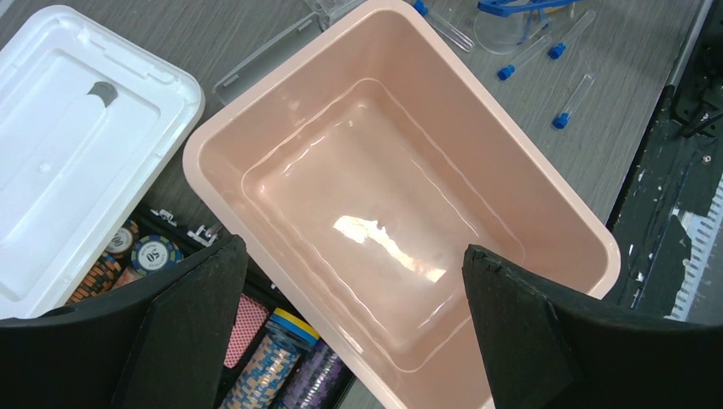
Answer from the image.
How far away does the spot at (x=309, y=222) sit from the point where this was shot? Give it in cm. approximately 39.6 cm
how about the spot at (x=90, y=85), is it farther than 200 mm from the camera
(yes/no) yes
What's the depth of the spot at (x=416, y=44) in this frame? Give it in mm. approximately 295 mm
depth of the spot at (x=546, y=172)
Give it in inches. approximately 11.1 in
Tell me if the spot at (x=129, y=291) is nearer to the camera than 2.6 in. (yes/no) no
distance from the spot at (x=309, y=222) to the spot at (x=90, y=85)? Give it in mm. approximately 259 mm
